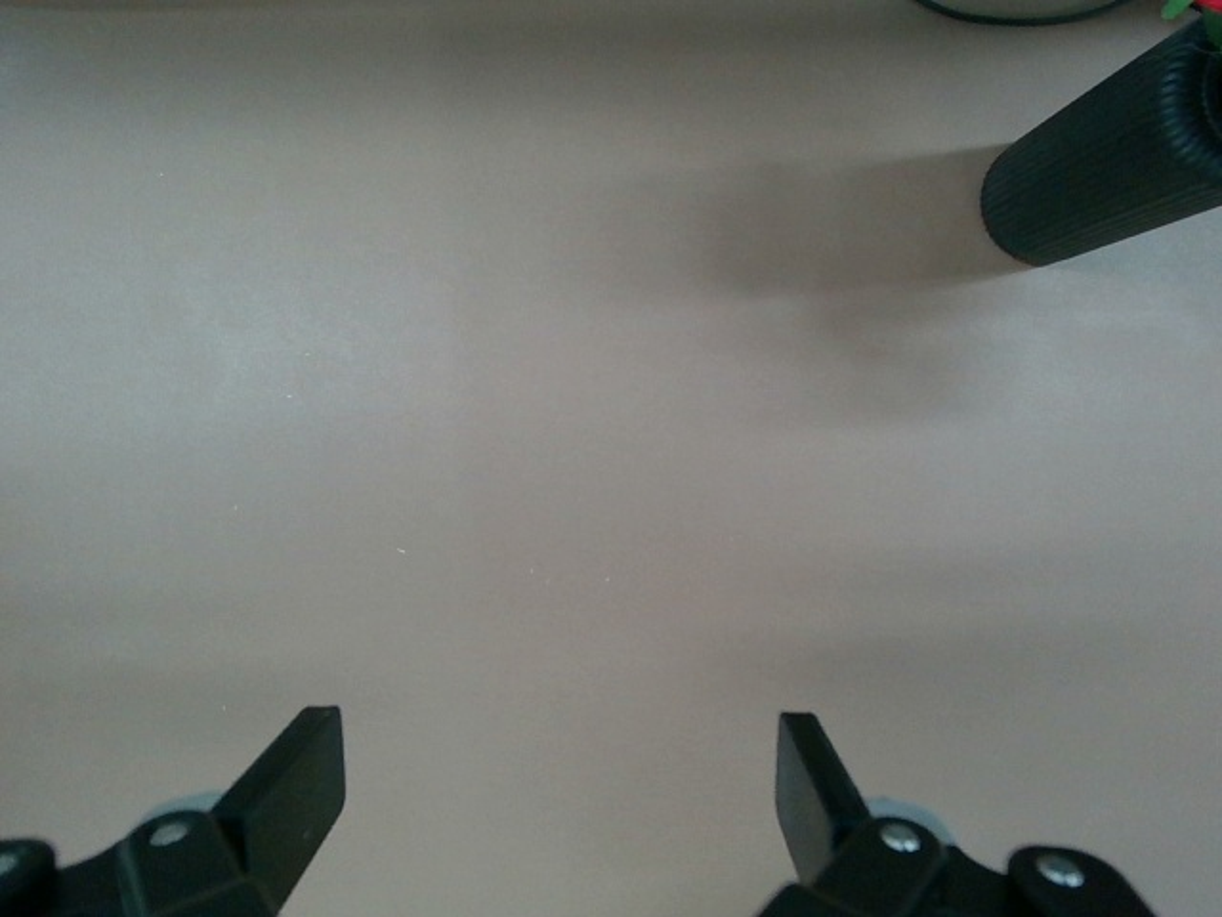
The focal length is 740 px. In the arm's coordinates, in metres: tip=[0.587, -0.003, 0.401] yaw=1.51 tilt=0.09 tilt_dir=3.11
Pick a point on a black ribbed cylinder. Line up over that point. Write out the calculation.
Black ribbed cylinder: pixel (1127, 161)
Where the gripper would land: (598, 523)
Error right in the picture ≈ 0.300 m
Error up in the picture ≈ 0.215 m
Picture right, in the arm's axes = (cos(yaw), sin(yaw)) = (cos(1.51), sin(1.51)) = (0.061, 0.998)
Picture up, in the arm's axes = (-sin(yaw), cos(yaw)) = (-0.998, 0.061)
Move = error right * picture right + error up * picture up = 0.300 * (0.061, 0.998) + 0.215 * (-0.998, 0.061) = (-0.196, 0.313) m
Target = tip + move = (0.587, -0.003) + (-0.196, 0.313) = (0.391, 0.310) m
Distance to move = sqrt((-0.196)^2 + 0.313^2) = 0.369 m
Lined up before moving (within 0.02 m)? 0.369 >= 0.02, so no
